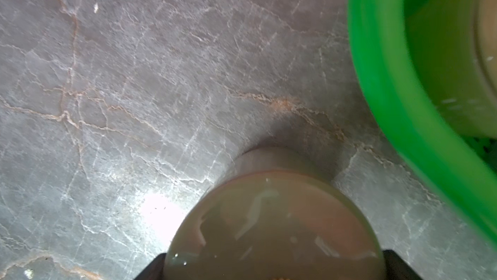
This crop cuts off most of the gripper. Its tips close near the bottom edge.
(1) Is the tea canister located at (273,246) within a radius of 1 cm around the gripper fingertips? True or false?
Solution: False
